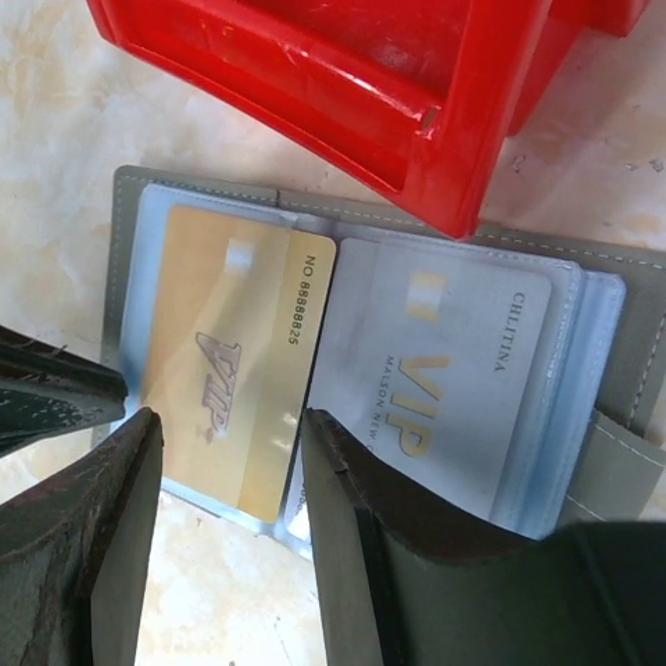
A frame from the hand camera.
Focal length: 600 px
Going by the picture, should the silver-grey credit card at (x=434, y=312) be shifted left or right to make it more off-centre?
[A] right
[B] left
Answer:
A
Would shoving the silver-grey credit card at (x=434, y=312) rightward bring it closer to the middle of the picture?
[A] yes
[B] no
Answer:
B
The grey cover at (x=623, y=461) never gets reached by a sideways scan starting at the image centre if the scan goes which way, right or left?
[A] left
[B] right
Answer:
A
